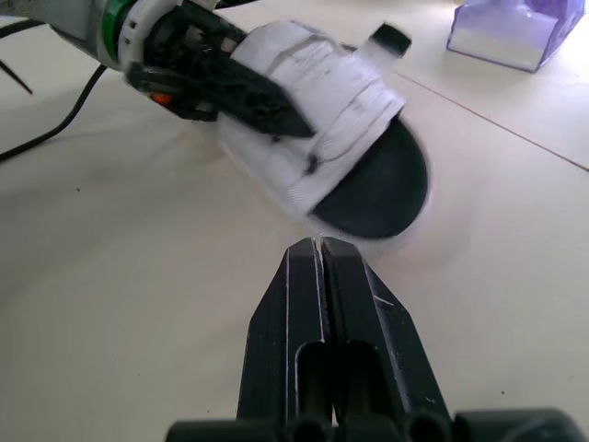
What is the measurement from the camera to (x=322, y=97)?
0.181 metres

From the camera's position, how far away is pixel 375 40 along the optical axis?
0.666ft

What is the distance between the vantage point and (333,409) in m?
0.060

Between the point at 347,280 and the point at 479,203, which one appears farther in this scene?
the point at 479,203

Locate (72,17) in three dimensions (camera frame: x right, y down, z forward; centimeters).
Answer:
(-14.2, -12.9, 22.4)

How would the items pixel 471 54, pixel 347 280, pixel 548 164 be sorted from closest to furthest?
1. pixel 347 280
2. pixel 548 164
3. pixel 471 54

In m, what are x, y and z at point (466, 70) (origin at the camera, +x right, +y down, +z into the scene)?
(0.158, -0.141, 0.330)

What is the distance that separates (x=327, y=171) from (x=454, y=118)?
158 millimetres

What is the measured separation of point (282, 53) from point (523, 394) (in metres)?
0.202

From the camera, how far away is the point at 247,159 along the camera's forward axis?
8.06 inches

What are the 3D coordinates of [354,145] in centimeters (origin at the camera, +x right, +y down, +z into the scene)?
(2.9, -3.8, 17.7)

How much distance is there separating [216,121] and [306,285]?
0.173 m

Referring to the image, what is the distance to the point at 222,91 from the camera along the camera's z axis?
194 millimetres

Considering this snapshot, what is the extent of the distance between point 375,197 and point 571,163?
0.160m

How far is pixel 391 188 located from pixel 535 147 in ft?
0.465

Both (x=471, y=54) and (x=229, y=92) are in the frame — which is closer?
(x=229, y=92)

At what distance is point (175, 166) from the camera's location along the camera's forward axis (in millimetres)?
267

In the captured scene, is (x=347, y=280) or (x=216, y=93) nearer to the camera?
(x=347, y=280)

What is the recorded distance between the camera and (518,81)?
31.2 cm

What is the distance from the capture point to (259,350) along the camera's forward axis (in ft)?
0.206

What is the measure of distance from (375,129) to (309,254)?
4.53 inches

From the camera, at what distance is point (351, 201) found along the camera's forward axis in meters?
0.187

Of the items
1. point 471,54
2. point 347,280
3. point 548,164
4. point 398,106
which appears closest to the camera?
point 347,280
